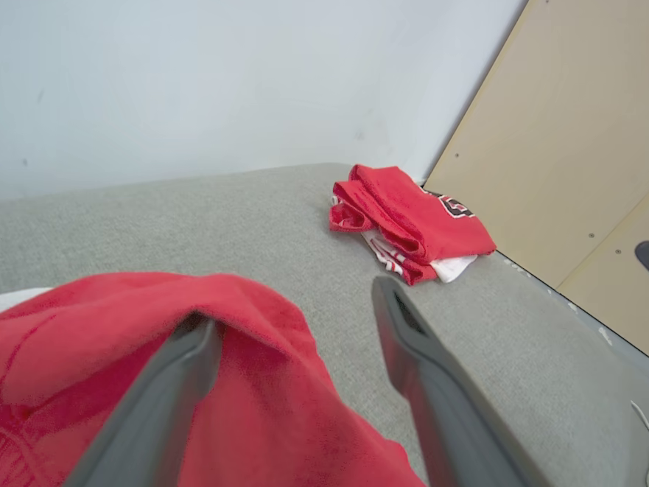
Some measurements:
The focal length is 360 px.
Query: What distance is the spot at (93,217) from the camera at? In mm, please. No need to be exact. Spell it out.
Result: three hundred two millimetres
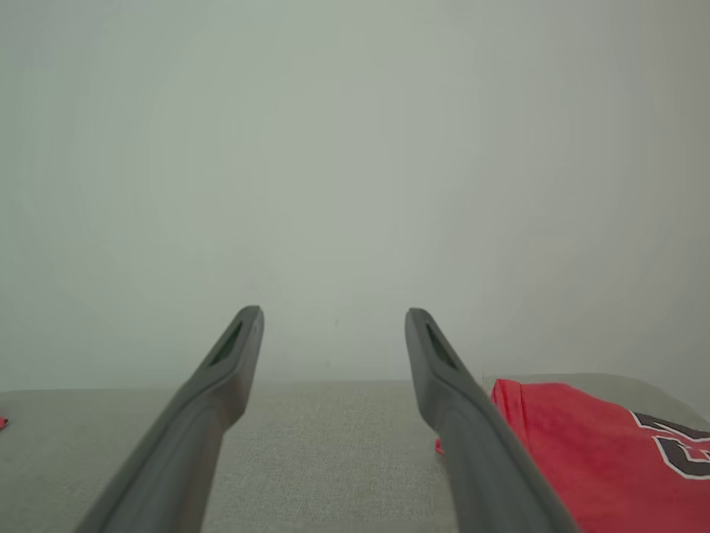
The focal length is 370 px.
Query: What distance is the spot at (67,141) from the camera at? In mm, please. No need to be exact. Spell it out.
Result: seven hundred one millimetres
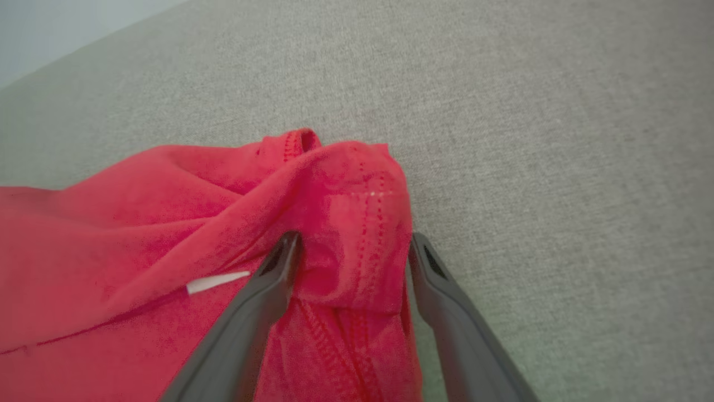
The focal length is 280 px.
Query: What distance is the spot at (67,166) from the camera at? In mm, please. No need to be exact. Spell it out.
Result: one hundred seventy-one millimetres
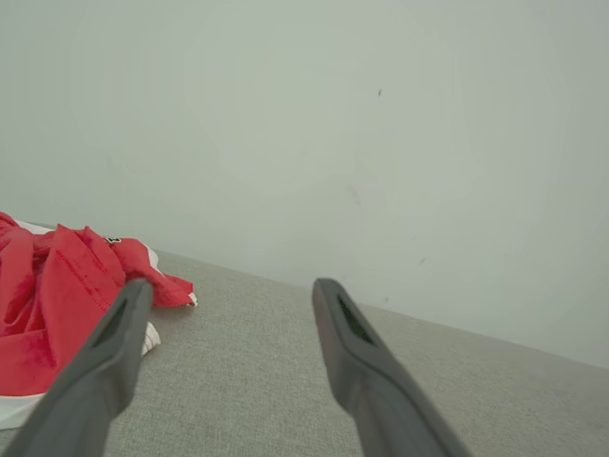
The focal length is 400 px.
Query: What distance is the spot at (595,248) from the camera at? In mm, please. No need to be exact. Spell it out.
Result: seven hundred ninety-five millimetres
